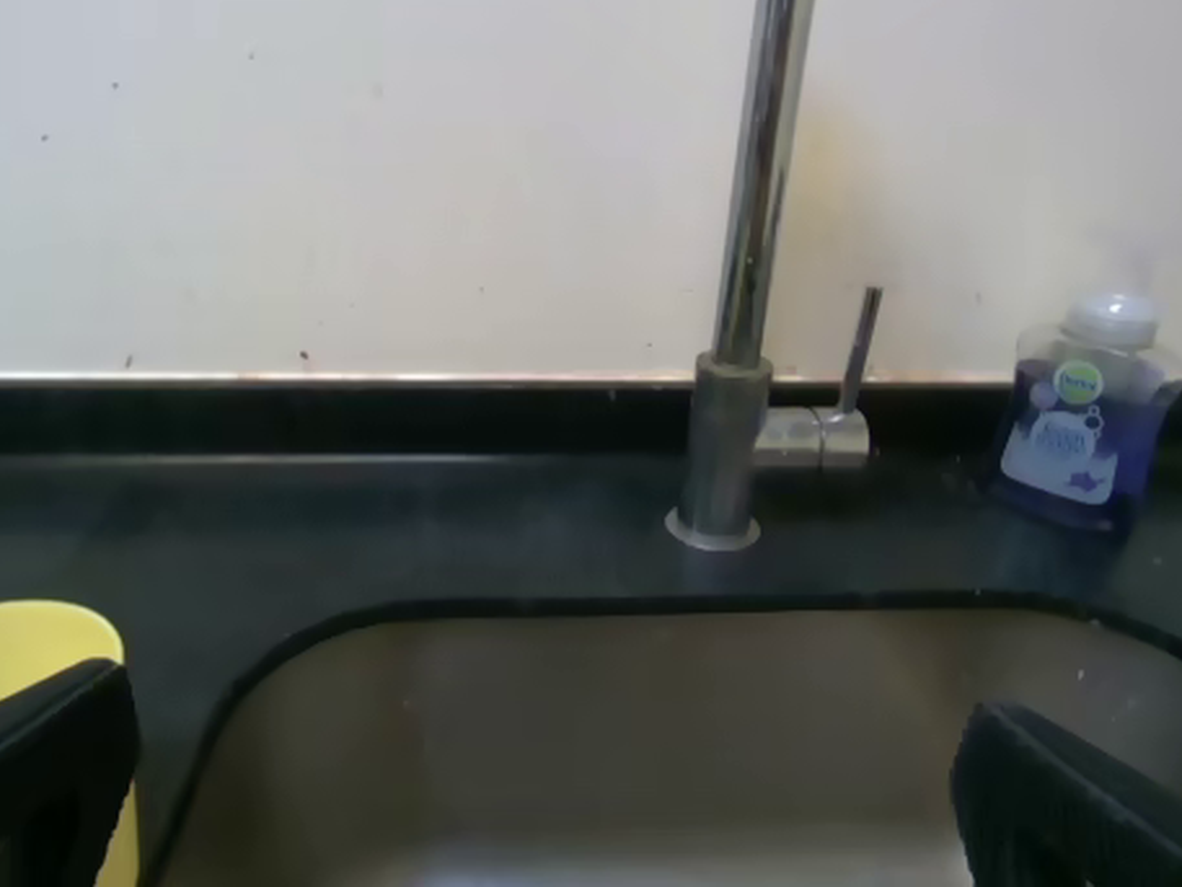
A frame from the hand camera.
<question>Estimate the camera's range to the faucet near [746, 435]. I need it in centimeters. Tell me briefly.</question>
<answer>The camera sees the faucet near [746, 435] at a depth of 35.9 cm.</answer>
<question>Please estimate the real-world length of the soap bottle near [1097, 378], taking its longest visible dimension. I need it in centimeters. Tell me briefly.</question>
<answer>At full length, the soap bottle near [1097, 378] measures close to 10.9 cm.</answer>
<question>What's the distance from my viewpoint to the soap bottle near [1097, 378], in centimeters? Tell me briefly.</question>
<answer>In camera coordinates, the soap bottle near [1097, 378] has a depth of 38.2 cm.</answer>
